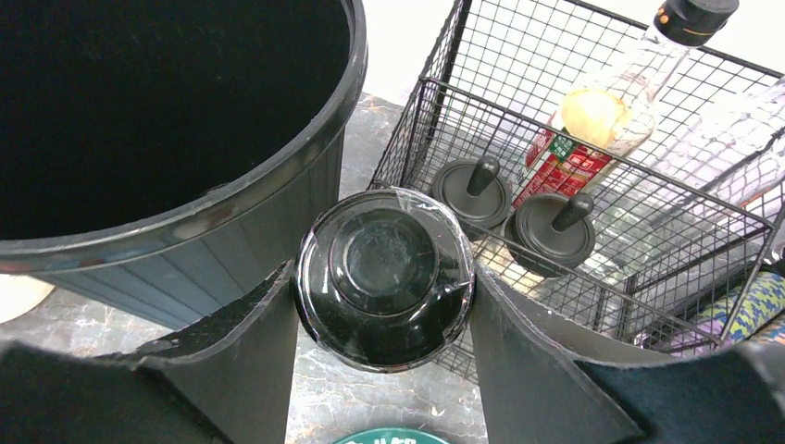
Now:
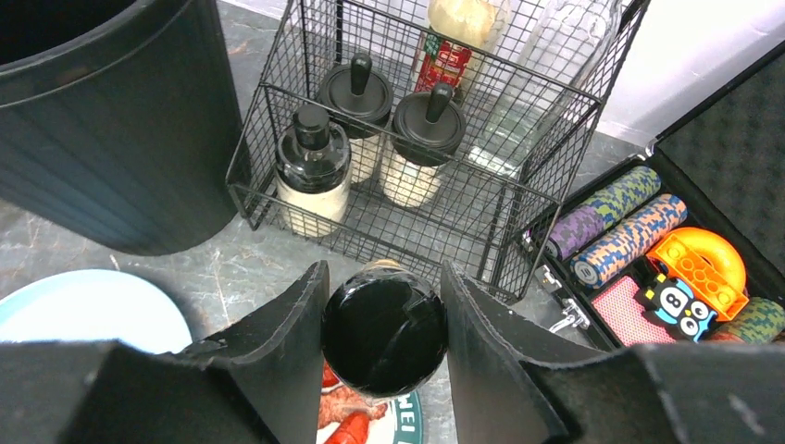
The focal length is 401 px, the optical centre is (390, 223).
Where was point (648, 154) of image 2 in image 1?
[775, 259]
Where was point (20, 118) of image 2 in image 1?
[156, 257]
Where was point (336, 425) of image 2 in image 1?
out of view
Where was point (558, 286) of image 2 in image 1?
hidden
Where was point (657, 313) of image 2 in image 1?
out of view
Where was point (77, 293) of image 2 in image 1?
hidden
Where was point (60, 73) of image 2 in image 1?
[212, 217]
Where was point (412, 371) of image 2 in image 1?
moved
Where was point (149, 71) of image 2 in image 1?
[290, 196]
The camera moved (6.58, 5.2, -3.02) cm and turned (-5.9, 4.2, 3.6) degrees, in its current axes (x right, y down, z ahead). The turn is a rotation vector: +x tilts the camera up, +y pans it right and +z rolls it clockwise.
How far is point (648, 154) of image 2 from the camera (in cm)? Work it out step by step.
Same point in image 1: (775, 259)
Lens distortion: small
Corrected for the turn = (775, 259) rotated by (5.9, -4.2, -3.6) degrees = (722, 195)
Disparity in x = 722 - 648 = 74 px
Pixels from centre = 722 - 390 = 332 px
Depth = (focal length × move right - pixels from centre × move ahead) / disparity = (401 × 6.58 - 332 × (-3.02)) / 74 = (2638.58 - (-1002.64)) / 74 = 3641.22 / 74 = 49.2 cm
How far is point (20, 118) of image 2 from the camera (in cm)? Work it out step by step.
Same point in image 1: (156, 257)
Lens distortion: small
Corrected for the turn = (156, 257) rotated by (5.9, -4.2, -3.6) degrees = (118, 232)
Disparity in y = 232 - 118 = 114 px
Pixels from centre = 232 - 223 = 9 px
Depth = (focal length × move down - pixels from centre × move ahead) / disparity = (401 × 5.2 - 9 × (-3.02)) / 114 = (2085.2 - (-27.18)) / 114 = 2112.38 / 114 = 18.5 cm
